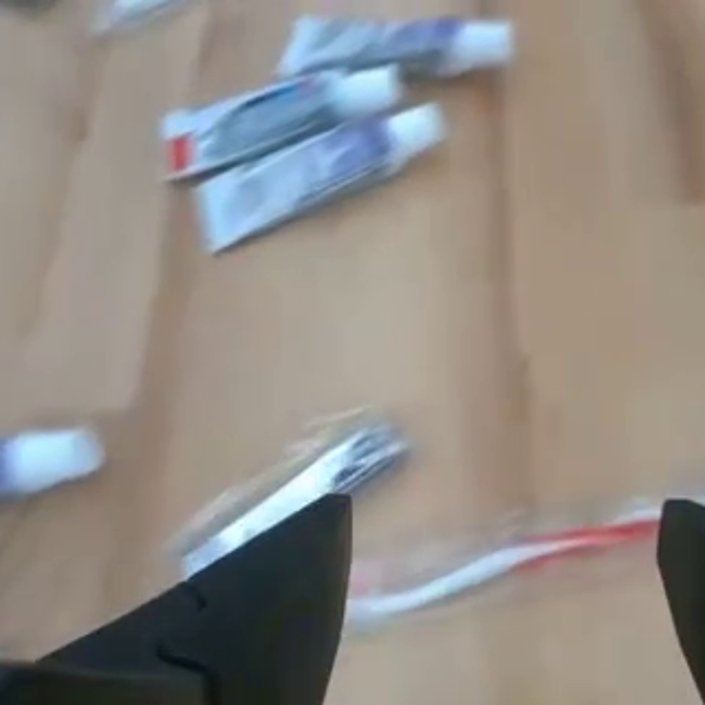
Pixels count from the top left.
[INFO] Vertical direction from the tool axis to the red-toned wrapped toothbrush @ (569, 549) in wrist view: down
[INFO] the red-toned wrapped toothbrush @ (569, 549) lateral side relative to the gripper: right
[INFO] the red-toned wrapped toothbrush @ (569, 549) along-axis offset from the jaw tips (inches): 3.9
